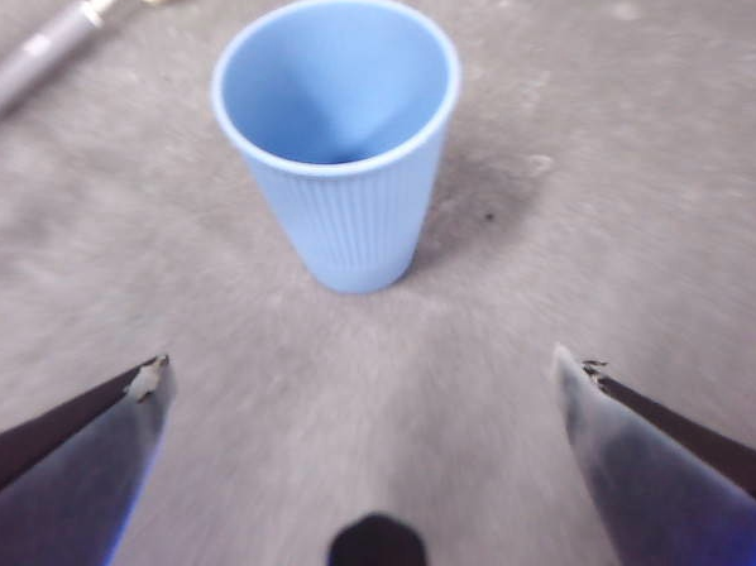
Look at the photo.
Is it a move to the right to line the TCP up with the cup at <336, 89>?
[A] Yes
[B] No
B

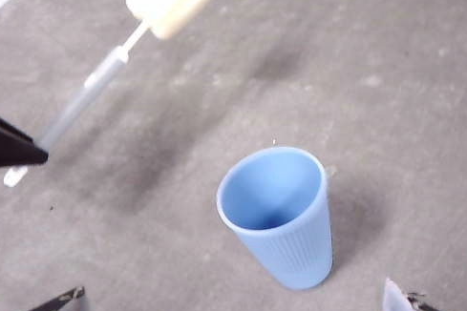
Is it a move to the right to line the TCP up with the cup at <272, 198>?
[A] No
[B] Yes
B

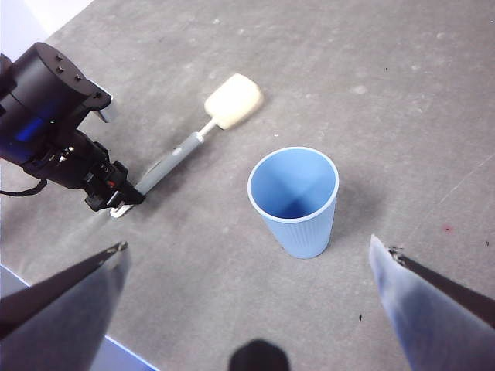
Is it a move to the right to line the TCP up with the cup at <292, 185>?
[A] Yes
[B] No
A

